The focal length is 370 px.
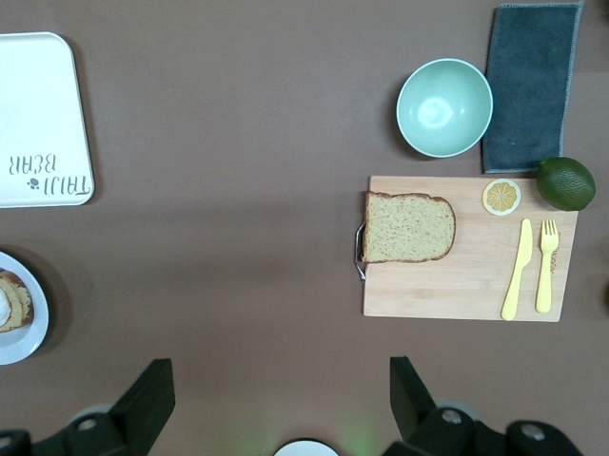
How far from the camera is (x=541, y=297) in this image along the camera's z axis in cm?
59.7

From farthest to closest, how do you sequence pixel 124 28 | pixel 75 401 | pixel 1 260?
pixel 75 401 → pixel 1 260 → pixel 124 28

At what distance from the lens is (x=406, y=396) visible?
12.1 centimetres

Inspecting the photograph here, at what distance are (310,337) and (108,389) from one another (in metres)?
0.401

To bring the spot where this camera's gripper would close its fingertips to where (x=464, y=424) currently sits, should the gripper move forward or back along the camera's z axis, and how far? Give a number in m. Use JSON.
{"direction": "back", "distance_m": 0.064}

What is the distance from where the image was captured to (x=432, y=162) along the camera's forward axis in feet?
1.881

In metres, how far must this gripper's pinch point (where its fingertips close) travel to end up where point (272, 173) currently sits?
0.452

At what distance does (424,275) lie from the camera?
60.2 centimetres

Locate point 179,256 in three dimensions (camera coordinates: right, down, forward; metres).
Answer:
(-0.217, 0.045, 0.626)

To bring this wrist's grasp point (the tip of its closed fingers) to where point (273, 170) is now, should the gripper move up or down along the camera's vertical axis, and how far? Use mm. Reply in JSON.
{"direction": "up", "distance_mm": 154}

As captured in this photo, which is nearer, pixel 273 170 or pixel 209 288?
pixel 273 170

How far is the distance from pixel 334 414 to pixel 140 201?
51.1 cm

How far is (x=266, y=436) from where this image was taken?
692mm

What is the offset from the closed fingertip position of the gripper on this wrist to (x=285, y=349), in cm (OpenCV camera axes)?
(-2.6, 15.3, 48.8)

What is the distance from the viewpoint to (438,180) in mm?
571

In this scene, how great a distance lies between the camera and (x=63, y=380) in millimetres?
690

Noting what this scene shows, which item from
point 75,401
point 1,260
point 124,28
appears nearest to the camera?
point 124,28

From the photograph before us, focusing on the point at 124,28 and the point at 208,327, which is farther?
the point at 208,327

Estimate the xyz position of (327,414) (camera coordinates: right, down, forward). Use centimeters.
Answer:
(3.9, 34.2, 67.5)

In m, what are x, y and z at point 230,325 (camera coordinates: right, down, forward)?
(-0.134, 0.169, 0.648)

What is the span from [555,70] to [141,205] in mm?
671

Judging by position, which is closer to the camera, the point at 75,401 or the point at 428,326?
the point at 428,326

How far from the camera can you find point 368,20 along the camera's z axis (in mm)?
534

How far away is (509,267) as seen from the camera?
59.1cm

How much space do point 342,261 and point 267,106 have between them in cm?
27.5

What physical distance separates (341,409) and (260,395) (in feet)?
0.494

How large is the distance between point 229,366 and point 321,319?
190 millimetres
